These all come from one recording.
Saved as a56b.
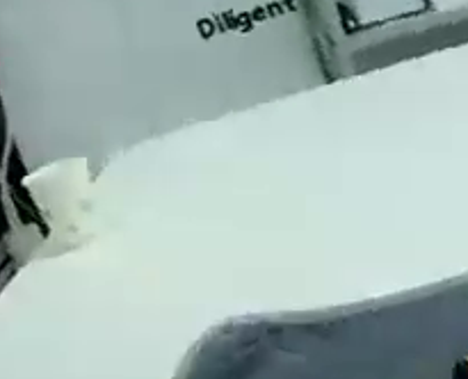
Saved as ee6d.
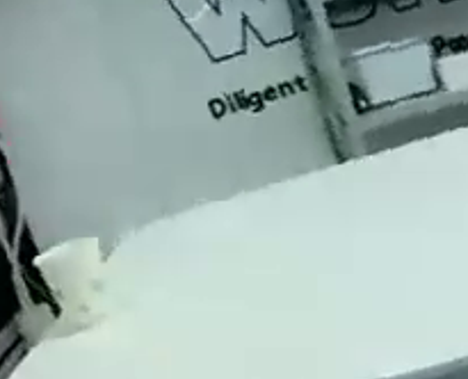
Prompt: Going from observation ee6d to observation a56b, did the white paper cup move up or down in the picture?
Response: up

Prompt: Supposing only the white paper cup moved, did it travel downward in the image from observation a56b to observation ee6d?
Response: yes

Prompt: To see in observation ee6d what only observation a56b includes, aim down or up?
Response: down

